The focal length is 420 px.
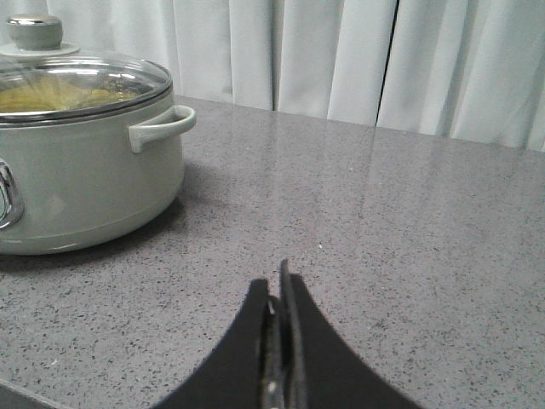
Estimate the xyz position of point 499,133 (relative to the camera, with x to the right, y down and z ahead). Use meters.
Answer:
(0.375, -0.100, 0.691)

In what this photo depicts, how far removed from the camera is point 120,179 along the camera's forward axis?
0.372m

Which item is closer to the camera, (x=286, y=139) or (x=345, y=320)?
(x=345, y=320)

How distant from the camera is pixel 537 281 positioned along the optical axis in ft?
1.284

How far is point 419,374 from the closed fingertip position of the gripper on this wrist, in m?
0.227

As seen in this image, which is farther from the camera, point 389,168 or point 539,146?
point 539,146

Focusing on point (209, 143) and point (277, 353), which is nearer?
point (277, 353)

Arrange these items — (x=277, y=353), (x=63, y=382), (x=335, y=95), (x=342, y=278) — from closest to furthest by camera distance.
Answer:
1. (x=277, y=353)
2. (x=63, y=382)
3. (x=342, y=278)
4. (x=335, y=95)

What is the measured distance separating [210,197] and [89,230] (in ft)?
0.521

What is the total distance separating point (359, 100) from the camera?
74.4 cm

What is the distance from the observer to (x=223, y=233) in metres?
0.437

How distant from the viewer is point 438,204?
1.675ft

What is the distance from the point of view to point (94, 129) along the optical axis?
33.9 centimetres

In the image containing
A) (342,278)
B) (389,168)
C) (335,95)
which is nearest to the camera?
(342,278)

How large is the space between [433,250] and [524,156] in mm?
350

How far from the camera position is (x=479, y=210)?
19.86 inches

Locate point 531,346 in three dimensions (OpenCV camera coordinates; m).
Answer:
(0.200, 0.116, 0.323)

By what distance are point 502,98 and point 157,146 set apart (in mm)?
555

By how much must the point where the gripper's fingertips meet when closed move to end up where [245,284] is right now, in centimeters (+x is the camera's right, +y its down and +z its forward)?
(-2.4, 4.7, 25.3)

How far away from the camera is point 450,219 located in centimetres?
48.1

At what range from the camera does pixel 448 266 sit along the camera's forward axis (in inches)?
15.93

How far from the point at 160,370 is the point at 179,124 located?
19.7cm

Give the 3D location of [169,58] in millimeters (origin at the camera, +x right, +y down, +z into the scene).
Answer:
(-201, -274, 847)

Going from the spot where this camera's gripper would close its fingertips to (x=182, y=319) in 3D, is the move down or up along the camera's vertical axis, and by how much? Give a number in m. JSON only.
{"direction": "down", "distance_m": 0.066}

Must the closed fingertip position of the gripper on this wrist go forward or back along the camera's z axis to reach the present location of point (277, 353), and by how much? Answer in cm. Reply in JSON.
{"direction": "back", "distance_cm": 2.0}

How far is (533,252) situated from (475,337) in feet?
0.525

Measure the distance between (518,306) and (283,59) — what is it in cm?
55.8
